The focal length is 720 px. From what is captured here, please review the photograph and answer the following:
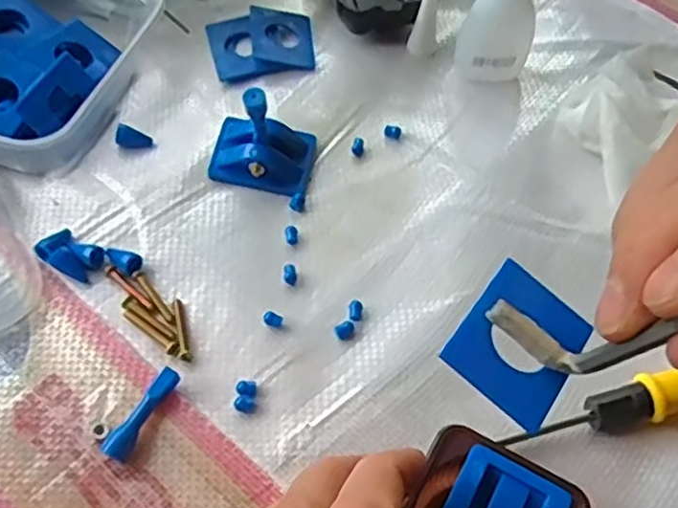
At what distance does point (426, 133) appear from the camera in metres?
0.34

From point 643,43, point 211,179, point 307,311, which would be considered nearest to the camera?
point 307,311

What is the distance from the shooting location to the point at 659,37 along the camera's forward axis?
1.273 feet

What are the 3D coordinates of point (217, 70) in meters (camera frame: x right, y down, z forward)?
(-0.060, -0.092, 0.360)

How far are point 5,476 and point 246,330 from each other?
3.94 inches

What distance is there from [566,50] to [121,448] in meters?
0.29

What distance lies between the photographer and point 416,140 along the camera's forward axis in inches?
13.47

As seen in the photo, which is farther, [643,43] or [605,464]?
[643,43]

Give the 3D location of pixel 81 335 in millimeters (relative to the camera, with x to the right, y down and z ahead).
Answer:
(-101, 32, 281)

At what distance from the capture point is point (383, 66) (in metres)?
0.37

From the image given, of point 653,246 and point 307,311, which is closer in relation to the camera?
point 653,246

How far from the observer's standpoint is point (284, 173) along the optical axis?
1.049ft

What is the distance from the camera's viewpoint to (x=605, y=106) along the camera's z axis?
0.32 metres

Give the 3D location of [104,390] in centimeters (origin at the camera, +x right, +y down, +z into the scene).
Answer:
(-8.8, 5.1, 26.8)

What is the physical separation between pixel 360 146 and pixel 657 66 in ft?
0.55

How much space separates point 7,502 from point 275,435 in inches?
3.73

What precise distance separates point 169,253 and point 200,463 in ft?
0.30

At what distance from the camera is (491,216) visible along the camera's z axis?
318 millimetres

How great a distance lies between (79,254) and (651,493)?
0.780 feet

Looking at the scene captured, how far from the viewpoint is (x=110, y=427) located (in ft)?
0.85

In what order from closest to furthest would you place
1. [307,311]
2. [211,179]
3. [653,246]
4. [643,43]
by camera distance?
[653,246] → [307,311] → [211,179] → [643,43]

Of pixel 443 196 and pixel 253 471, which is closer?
pixel 253 471

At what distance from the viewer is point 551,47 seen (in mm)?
380
